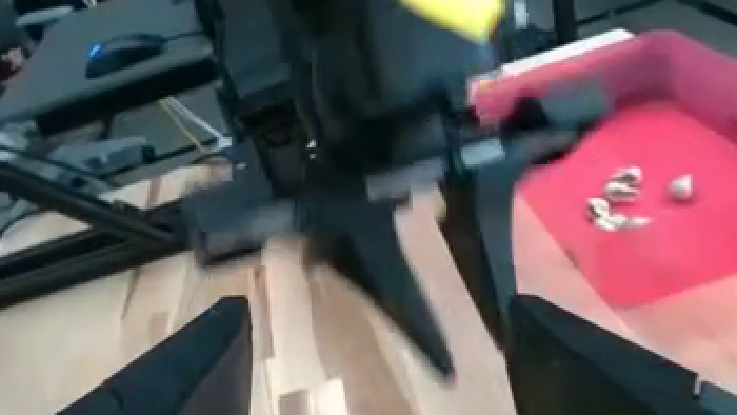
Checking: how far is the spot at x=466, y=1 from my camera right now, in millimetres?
Around 230 millimetres.

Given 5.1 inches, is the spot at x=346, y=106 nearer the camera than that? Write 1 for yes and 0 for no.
0

